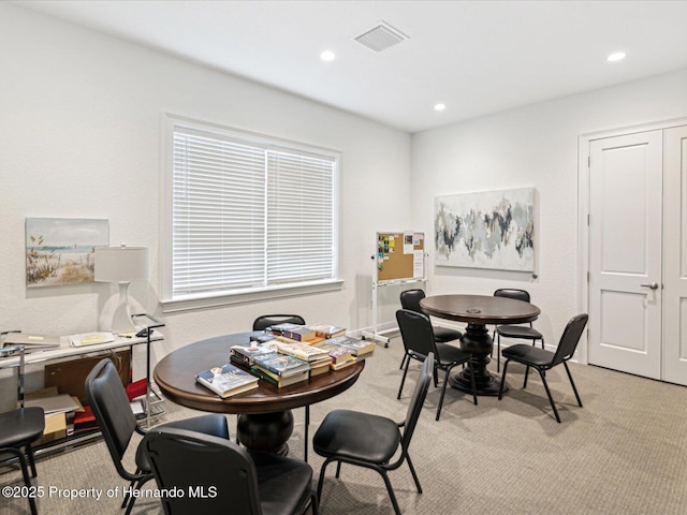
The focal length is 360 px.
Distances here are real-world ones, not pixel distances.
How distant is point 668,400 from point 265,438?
3.56m

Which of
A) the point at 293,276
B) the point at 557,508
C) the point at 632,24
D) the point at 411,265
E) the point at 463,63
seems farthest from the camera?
the point at 411,265

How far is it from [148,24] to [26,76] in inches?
37.6

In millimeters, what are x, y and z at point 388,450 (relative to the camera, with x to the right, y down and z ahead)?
(208, 901, 1693)

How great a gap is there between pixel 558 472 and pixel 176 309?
127 inches

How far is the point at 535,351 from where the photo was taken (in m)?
3.13

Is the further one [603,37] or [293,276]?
[293,276]

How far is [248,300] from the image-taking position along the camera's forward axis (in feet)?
12.9

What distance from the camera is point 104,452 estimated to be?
2426 mm

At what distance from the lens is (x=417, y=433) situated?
8.76 ft

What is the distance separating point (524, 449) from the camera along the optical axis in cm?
246

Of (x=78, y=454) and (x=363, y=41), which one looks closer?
(x=78, y=454)

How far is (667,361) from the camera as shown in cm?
361

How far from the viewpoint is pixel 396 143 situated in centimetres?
561

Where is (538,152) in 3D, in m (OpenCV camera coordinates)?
(2.40, -1.29, 4.47)

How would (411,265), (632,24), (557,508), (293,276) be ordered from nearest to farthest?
(557,508) < (632,24) < (293,276) < (411,265)

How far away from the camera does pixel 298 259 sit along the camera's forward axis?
446 centimetres

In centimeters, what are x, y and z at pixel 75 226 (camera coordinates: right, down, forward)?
(-209, -24, 283)

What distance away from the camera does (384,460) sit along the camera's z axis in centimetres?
162

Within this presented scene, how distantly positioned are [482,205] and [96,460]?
15.8 feet

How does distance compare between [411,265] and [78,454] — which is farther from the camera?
[411,265]

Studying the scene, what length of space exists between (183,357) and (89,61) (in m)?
2.57

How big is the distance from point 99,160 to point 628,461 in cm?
441
